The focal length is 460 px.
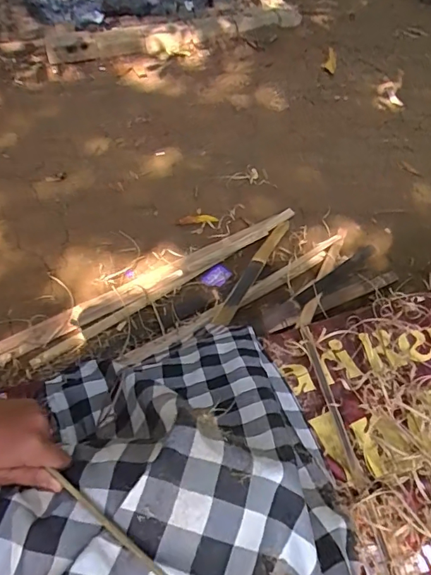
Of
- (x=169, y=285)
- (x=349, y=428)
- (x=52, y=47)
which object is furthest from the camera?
(x=52, y=47)

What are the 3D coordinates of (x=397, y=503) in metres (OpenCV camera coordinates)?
(0.217, 0.257, 0.558)

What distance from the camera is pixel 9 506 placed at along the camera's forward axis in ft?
1.339

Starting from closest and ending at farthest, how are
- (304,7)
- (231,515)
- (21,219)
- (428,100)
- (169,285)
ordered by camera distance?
(231,515) → (169,285) → (21,219) → (428,100) → (304,7)

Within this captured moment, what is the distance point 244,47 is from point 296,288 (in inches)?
46.45

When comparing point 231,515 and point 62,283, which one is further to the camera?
point 62,283

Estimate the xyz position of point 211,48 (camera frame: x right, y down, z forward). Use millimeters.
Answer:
(-18, -1012, 1933)

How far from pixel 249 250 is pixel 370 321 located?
66.6cm

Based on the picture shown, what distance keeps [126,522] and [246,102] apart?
1.628m

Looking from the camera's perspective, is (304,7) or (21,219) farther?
(304,7)

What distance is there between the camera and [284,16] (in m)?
1.956

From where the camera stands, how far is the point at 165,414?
499 mm

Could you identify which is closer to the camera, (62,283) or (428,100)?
(62,283)

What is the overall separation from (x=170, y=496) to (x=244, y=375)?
0.247 m

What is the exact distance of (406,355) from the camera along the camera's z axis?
720mm

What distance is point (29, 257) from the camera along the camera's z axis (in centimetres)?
143.5

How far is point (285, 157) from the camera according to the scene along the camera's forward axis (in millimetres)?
1585

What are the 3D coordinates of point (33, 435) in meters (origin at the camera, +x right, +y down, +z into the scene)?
(-0.169, 0.138, 0.434)

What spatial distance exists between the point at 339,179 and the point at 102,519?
1322 millimetres

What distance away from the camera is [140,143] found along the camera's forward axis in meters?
1.707

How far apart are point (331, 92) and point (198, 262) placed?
0.956 m

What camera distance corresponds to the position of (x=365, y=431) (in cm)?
62.7

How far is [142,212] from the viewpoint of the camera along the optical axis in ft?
5.050
